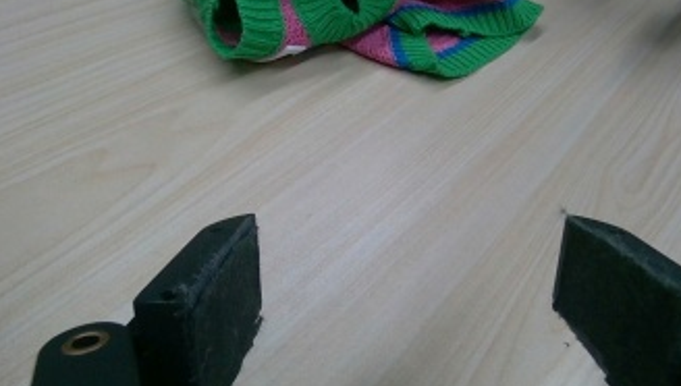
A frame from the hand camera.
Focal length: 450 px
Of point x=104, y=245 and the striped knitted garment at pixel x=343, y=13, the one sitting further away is the striped knitted garment at pixel x=343, y=13.
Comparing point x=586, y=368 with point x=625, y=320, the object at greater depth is point x=586, y=368.
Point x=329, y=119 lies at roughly 22.7 centimeters from the camera.
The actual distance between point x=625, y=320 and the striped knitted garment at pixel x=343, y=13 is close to 20.6 centimeters.
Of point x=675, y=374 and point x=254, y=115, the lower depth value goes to point x=675, y=374.
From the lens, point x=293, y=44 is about 23.6 centimeters away.
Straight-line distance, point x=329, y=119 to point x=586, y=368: 15.5 centimeters.
